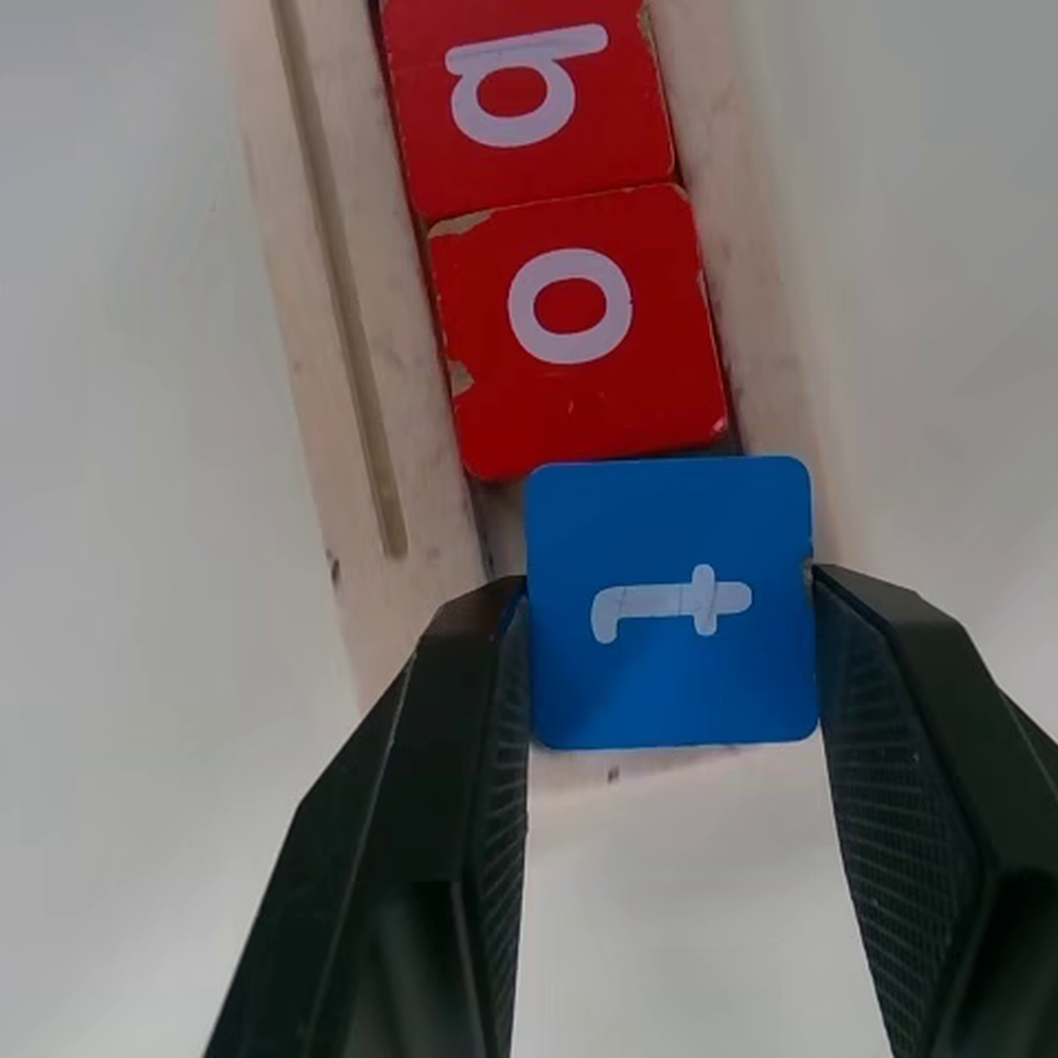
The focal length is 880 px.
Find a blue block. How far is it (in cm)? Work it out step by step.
Pixel: (666, 563)
Edge pixels: (666, 461), (677, 743)
Size in the image = √((677 - 666)² + (743 - 461)²) = 282 px
Actual size ≈ 3.0 cm
Distance from the camera = focal length · actual size / size in the image = 880 · 3.0 / 282 = 9.4 cm
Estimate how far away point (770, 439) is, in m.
0.119
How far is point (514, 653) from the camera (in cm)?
8.3
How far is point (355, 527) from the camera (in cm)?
11.6
